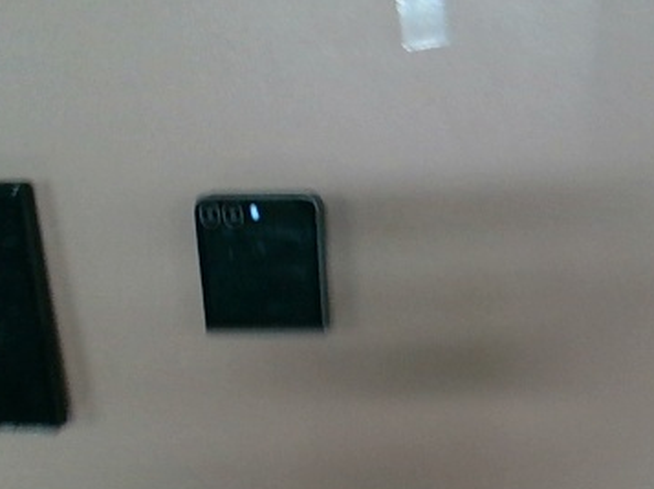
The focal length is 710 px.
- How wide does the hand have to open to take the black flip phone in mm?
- 75 millimeters.
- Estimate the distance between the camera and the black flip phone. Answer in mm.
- 416 millimeters.
